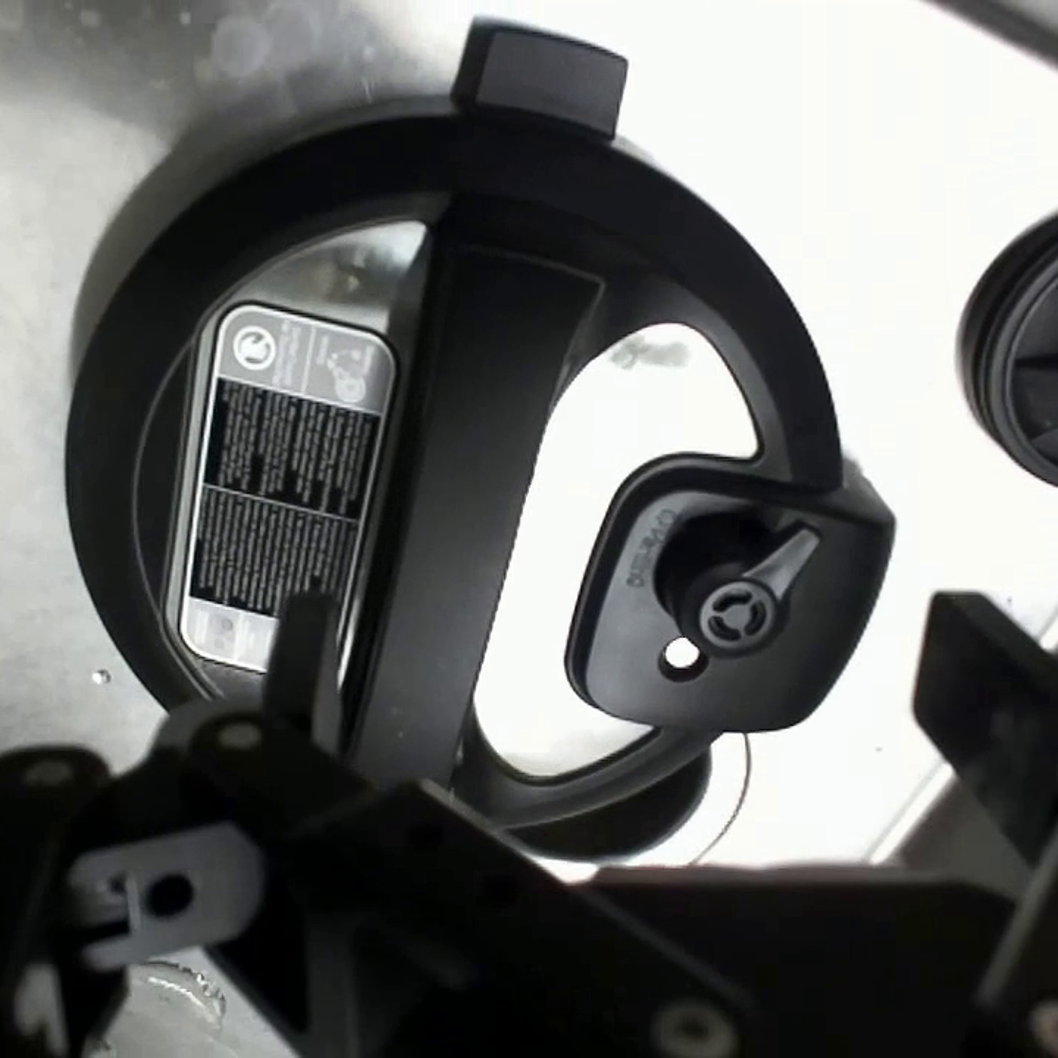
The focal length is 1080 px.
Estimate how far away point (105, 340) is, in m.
0.289
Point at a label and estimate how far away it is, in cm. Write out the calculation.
Position in the image: (304, 369)
Endpoints: (198, 476), (367, 509)
Apparent span = √((367 - 198)² + (509 - 476)²) = 172 px
Actual span ≈ 4.7 cm
Distance from the camera = focal length × actual span / apparent span = 1080 × 4.7 / 172 = 29.5 cm
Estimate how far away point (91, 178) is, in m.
0.307
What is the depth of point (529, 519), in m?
0.349
